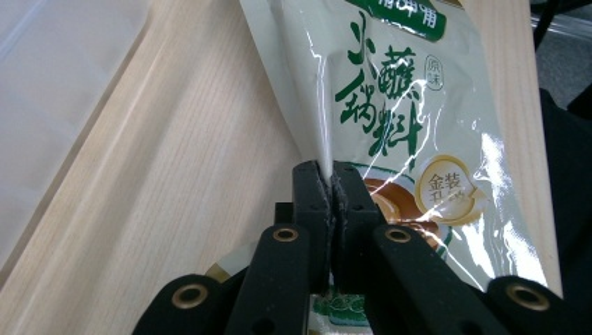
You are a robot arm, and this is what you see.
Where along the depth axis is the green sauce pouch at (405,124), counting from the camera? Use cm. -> 11
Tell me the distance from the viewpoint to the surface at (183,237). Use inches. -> 4
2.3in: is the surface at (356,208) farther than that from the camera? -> yep
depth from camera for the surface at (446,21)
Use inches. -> 5
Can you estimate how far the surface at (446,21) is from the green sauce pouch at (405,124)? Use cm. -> 6
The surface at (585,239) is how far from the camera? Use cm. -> 19
